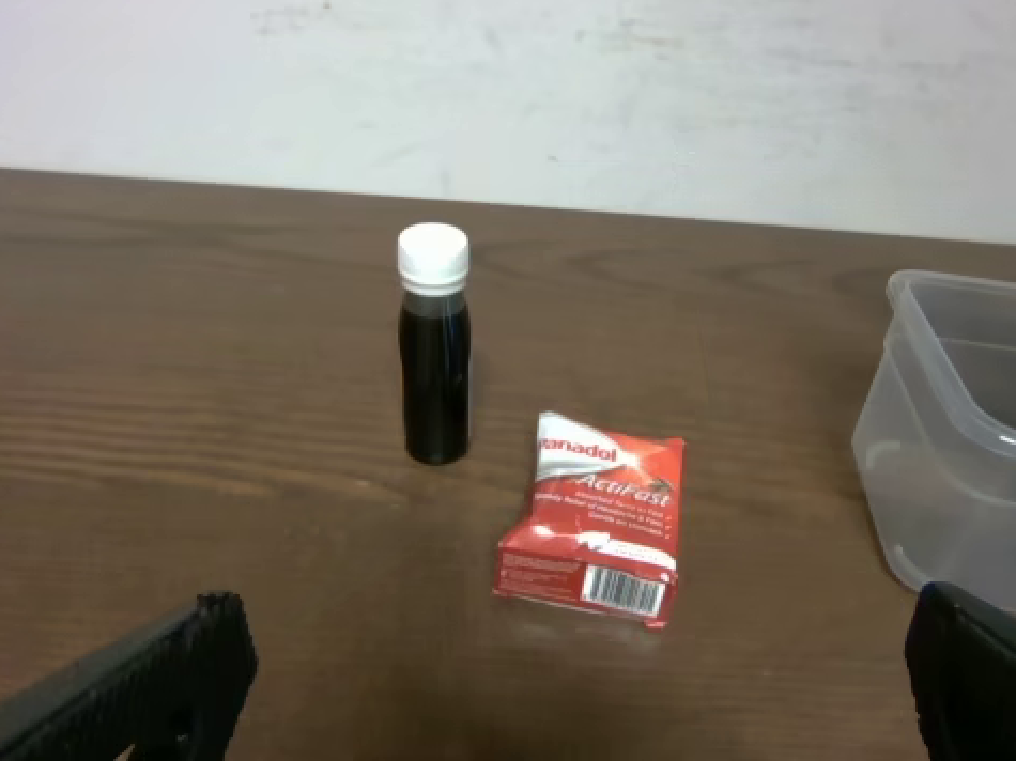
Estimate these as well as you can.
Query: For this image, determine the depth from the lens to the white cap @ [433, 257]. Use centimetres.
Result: approx. 28.7 centimetres
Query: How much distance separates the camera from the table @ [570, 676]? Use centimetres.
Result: approx. 25.9 centimetres
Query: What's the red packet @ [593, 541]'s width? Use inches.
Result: approx. 2.4 inches
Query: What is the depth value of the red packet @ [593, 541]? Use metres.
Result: approx. 0.267 metres
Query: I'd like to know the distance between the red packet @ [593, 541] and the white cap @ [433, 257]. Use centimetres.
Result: approx. 13.2 centimetres
